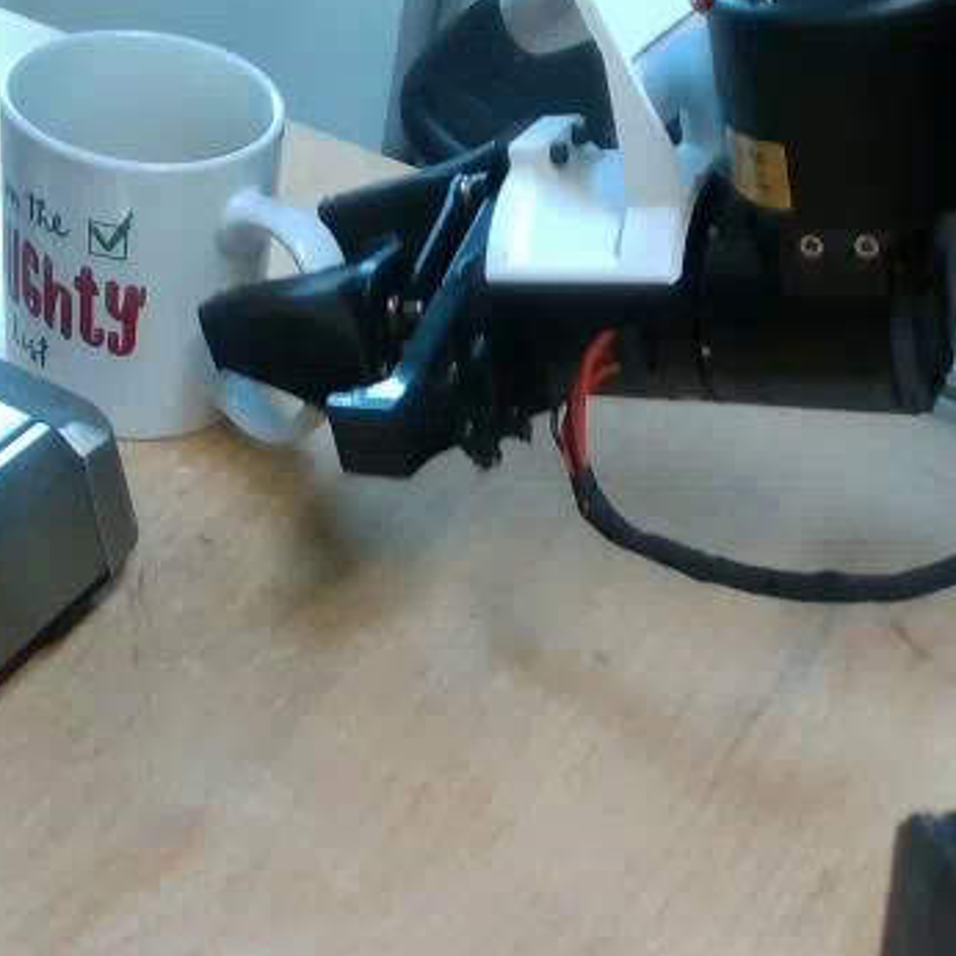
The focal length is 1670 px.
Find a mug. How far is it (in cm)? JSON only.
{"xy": [136, 208], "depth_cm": 45.2}
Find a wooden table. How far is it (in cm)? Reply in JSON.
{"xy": [537, 844], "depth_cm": 41.0}
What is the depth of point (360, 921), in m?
0.387
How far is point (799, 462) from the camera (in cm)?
54.2
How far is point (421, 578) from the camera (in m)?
0.478
